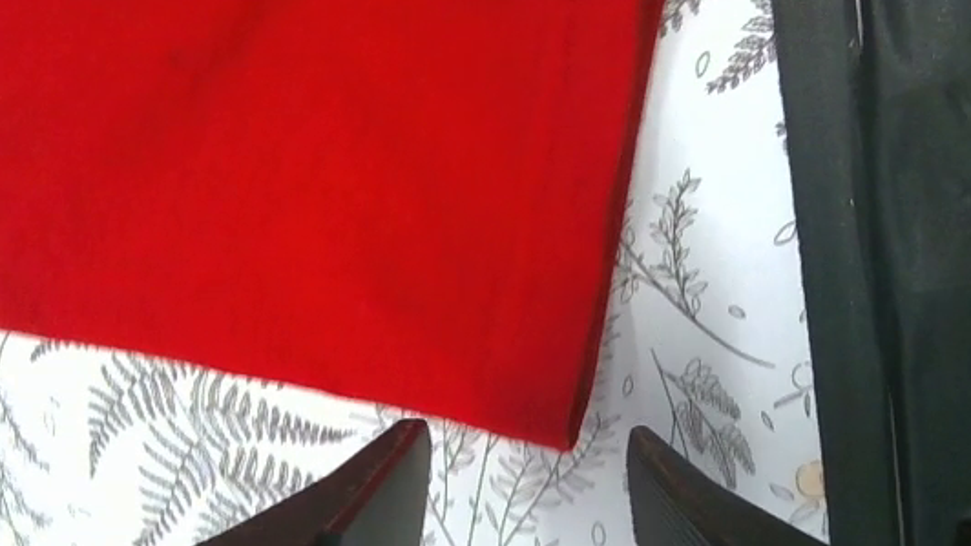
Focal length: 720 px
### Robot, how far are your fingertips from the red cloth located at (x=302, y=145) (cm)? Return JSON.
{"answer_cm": 9.5}

